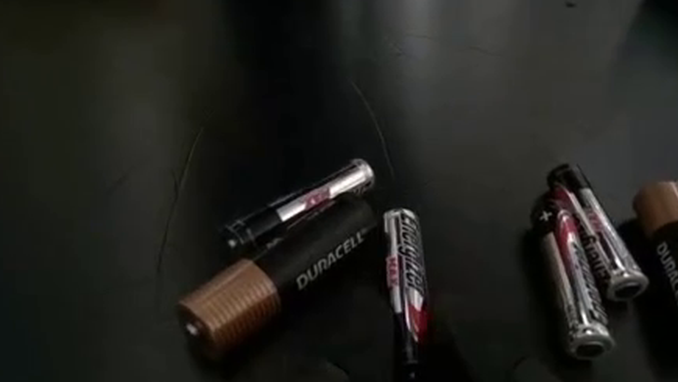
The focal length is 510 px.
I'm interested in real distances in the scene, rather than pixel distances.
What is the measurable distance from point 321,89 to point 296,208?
0.171 ft

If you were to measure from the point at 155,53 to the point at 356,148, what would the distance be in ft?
0.235

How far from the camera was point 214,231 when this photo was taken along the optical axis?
0.354 ft

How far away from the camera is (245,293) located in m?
0.091

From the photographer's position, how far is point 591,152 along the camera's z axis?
0.141 m

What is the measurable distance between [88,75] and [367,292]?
10.3 centimetres

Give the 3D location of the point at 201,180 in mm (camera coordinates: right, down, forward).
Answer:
(-32, -2, 119)

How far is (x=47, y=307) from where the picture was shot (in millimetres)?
92

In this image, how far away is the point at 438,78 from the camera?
162mm

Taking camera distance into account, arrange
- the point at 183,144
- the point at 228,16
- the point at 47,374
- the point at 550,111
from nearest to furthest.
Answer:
1. the point at 47,374
2. the point at 183,144
3. the point at 550,111
4. the point at 228,16

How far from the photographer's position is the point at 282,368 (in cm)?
8.7

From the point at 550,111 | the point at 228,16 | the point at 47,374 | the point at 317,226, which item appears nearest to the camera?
the point at 47,374

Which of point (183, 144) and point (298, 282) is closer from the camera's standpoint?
point (298, 282)

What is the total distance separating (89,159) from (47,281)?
36 mm

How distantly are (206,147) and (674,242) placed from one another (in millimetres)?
111

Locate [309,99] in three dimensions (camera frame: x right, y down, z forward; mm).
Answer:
(-8, -26, 147)

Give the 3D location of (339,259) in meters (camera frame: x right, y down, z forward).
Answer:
(0.000, 0.014, 0.105)

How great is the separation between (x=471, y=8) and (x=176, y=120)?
12.7 cm

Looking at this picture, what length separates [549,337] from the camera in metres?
0.096

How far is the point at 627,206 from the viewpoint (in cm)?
12.6

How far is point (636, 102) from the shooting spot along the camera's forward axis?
16.3 centimetres

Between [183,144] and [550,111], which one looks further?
[550,111]

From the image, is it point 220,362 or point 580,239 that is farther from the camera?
point 580,239
